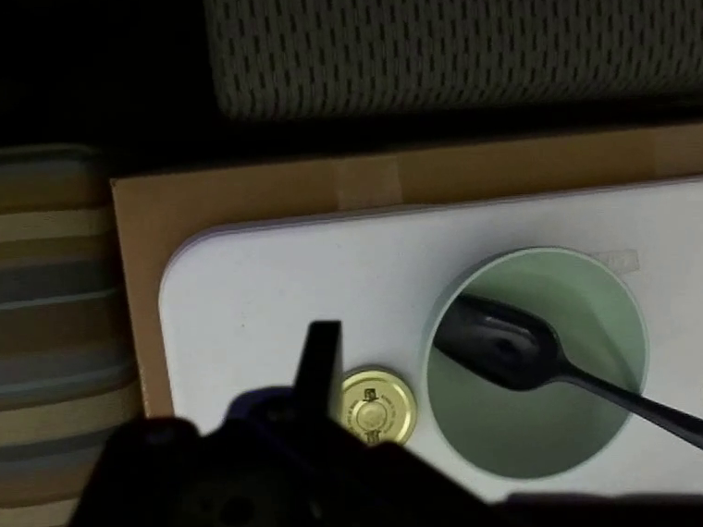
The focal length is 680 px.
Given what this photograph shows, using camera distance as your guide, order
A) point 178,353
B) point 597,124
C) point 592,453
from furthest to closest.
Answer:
point 597,124 → point 178,353 → point 592,453

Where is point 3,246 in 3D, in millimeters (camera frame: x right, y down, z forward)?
(-234, -11, 480)

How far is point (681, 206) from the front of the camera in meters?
0.487

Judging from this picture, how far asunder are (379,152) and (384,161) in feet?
0.039

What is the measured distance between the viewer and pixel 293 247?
453 millimetres

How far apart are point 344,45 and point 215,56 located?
92mm

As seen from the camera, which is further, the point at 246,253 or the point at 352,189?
the point at 352,189

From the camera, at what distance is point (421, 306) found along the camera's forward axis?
47.1 cm

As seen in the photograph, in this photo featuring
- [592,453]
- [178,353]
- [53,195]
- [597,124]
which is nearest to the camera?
[592,453]

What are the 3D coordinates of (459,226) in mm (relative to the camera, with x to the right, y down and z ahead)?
(75, -26, 465)

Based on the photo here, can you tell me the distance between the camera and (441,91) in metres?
0.512

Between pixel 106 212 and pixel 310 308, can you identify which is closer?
pixel 310 308

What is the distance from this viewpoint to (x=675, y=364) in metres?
0.505

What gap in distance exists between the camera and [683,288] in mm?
497

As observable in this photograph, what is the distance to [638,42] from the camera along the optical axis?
20.44 inches

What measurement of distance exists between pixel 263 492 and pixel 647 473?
492mm

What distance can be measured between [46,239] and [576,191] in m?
0.372

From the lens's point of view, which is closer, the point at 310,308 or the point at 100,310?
the point at 310,308

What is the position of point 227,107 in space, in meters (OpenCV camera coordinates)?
(-0.090, -0.114, 0.508)

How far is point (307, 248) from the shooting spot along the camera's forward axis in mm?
454

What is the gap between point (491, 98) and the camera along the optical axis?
525 millimetres

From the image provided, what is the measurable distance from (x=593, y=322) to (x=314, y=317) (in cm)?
18.6

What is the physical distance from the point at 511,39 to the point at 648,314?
23.2cm
